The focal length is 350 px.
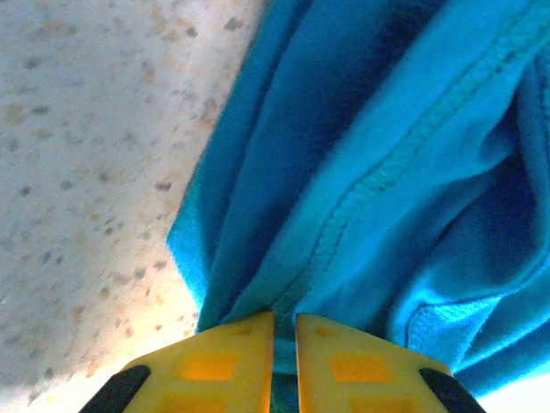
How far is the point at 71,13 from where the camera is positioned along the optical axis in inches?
2.39

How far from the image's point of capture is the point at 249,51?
0.074 m

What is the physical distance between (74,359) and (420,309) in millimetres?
87

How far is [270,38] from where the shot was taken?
7.2 cm

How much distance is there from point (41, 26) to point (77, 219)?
36 millimetres

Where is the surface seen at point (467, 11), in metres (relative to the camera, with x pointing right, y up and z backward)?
(0.038, 0.038, -0.067)

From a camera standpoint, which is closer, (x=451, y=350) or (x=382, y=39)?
(x=382, y=39)

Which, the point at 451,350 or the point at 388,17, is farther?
the point at 451,350

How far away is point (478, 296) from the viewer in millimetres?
84

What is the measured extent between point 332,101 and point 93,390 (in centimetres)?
9.2

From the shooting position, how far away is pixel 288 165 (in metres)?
0.077

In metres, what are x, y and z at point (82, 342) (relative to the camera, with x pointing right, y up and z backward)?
(-0.046, -0.032, -0.083)

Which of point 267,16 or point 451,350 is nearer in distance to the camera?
point 267,16

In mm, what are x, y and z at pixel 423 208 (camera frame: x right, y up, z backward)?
(37, -1, -87)

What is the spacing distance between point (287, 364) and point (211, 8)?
0.274ft

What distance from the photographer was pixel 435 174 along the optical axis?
0.082 meters

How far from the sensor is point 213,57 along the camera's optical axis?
0.073 metres

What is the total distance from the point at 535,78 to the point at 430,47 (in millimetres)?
27

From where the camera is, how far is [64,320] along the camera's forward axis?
0.079 meters

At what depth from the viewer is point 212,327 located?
8.1 centimetres

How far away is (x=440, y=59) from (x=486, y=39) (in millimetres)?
11
